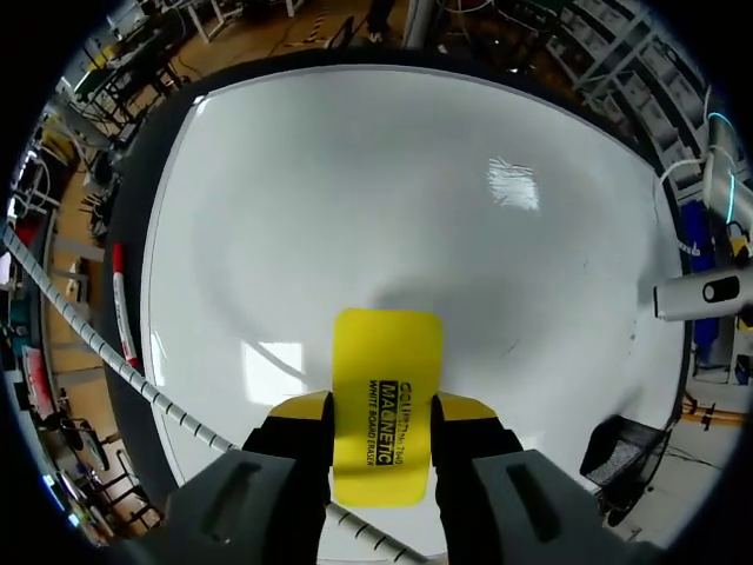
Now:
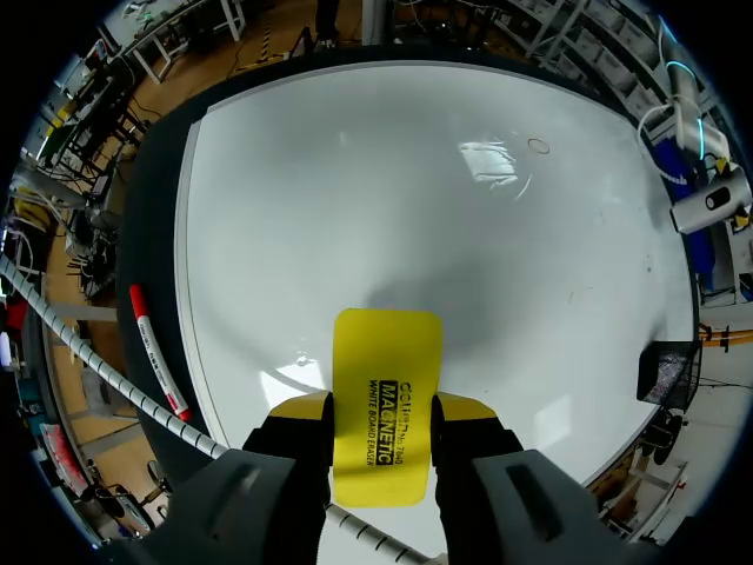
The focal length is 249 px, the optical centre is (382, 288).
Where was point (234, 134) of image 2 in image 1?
[220, 122]
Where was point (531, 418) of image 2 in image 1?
hidden
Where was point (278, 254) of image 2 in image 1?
[218, 245]
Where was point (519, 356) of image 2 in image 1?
hidden
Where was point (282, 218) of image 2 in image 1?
[230, 212]
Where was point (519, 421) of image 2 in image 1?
hidden
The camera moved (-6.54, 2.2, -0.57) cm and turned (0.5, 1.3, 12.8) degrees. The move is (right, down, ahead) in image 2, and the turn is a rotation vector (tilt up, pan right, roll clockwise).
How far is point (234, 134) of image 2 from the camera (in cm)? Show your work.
In image 1: (220, 122)
Lens distortion: too large to triangulate
Estimated depth ≈ 18.5 cm
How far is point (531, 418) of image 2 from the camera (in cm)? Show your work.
In image 1: hidden, so can't triangulate
Estimated depth ≈ 16.8 cm
